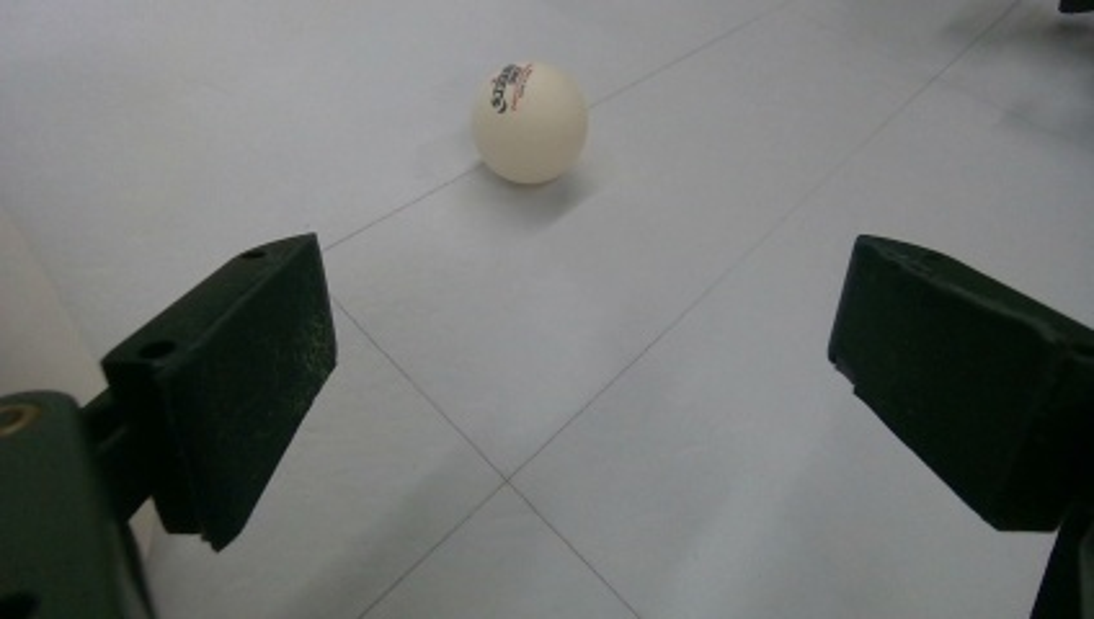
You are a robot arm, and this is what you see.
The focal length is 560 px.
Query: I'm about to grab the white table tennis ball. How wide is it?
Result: Measured across, the white table tennis ball comes to 3.7 cm.
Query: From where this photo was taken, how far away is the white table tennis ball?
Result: The photo places the white table tennis ball at a depth of 17.5 cm.
